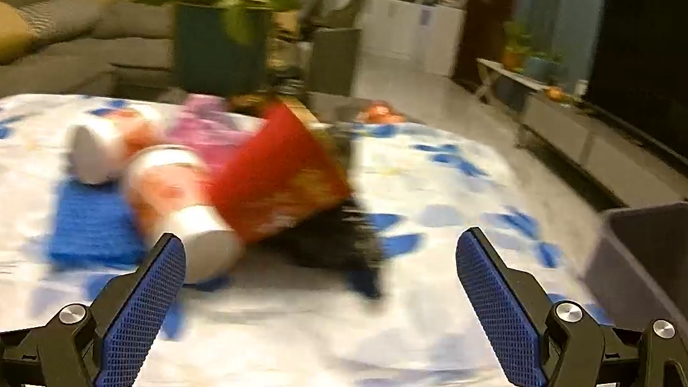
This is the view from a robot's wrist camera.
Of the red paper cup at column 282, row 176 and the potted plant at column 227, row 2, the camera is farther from the potted plant.
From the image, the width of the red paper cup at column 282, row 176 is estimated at 8.4 centimeters.
